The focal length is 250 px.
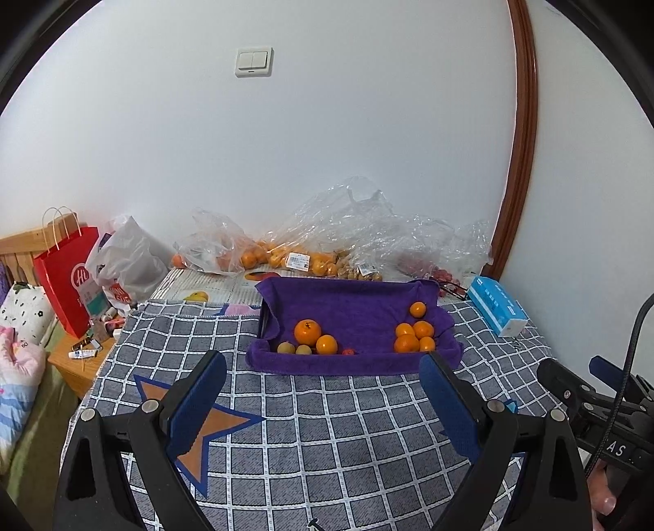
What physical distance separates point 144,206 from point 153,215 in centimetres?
4.3

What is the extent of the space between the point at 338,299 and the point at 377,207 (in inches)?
10.44

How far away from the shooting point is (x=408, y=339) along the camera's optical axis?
378 mm

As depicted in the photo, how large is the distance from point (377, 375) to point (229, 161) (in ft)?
1.884

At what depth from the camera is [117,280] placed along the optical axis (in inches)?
19.44

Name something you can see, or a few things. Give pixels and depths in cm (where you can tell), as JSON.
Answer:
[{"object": "red paper bag", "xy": [68, 277]}, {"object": "orange star", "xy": [200, 433]}, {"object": "blue tissue pack", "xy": [497, 304], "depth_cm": 45.1}, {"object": "purple towel", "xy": [348, 298], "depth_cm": 51.4}, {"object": "small red fruit", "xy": [348, 351], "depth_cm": 36.5}]

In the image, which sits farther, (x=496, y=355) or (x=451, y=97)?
(x=451, y=97)

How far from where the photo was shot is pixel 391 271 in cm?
58.6

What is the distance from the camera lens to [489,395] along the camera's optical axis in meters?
0.317

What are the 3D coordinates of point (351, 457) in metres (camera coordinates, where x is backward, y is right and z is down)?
(-0.239, 0.033, 0.201)

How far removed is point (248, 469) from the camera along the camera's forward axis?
0.695 feet

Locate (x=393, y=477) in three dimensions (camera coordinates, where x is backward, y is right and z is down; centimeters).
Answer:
(-21.7, 8.0, 22.2)

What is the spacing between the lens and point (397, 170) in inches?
23.07

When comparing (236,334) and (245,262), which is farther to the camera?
(245,262)

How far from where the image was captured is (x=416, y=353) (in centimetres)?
35.3

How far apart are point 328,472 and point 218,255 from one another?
441mm

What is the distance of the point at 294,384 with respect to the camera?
328 mm

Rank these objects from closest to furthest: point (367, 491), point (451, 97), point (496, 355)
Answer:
point (367, 491) < point (496, 355) < point (451, 97)
